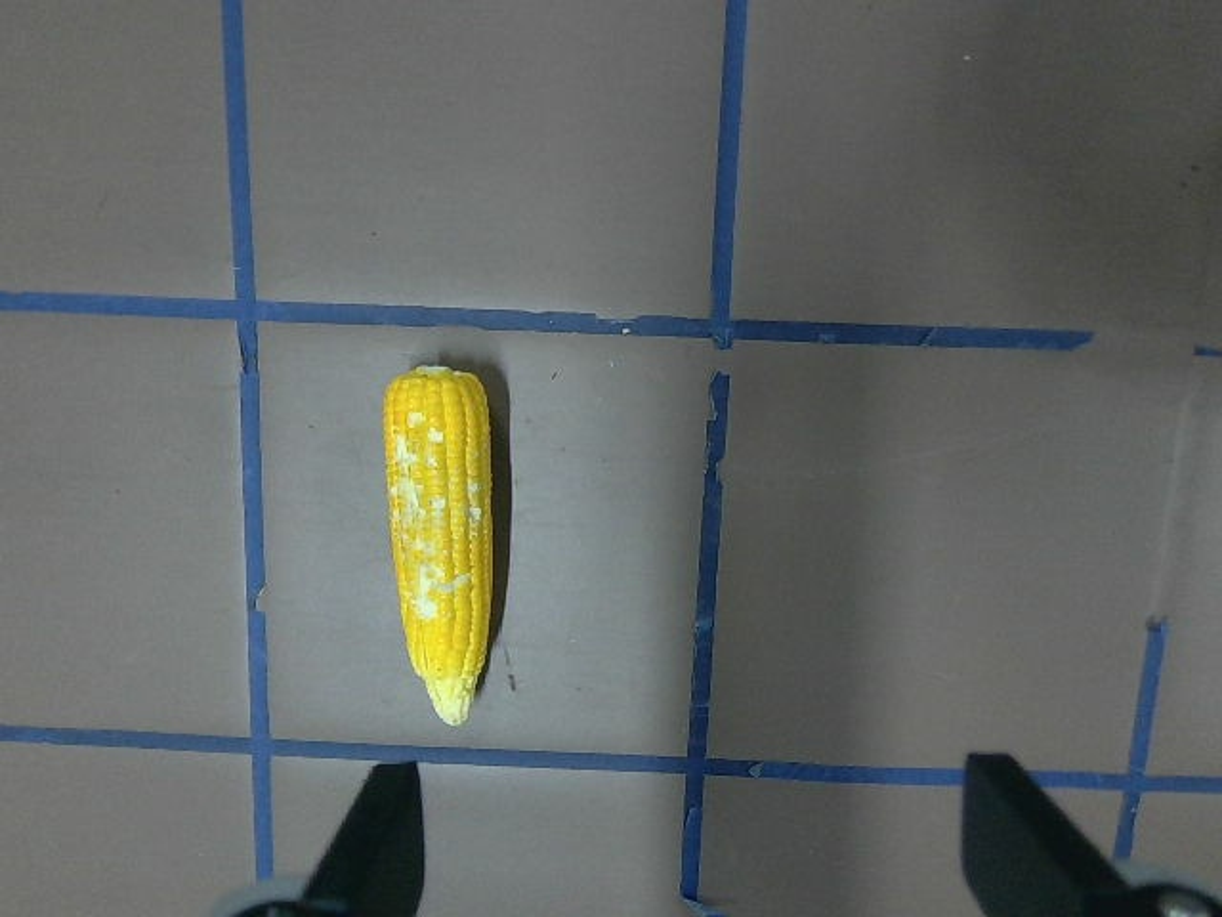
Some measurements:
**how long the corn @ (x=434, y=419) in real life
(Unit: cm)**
18.1 cm, roughly.

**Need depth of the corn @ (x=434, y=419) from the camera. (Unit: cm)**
Its depth is about 40.4 cm.

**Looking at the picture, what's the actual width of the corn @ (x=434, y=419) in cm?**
Close to 4.7 cm.

